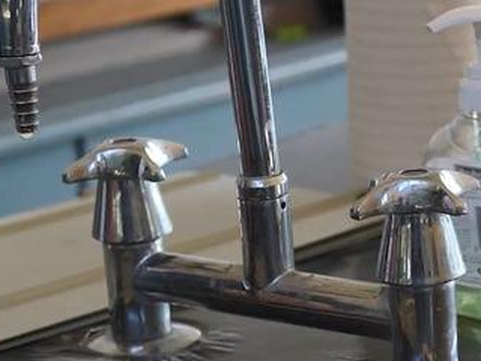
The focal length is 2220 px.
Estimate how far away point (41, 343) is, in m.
1.102
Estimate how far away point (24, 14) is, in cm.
96.6
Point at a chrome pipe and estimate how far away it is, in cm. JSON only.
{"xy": [272, 298], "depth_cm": 103.7}
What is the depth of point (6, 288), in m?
1.182
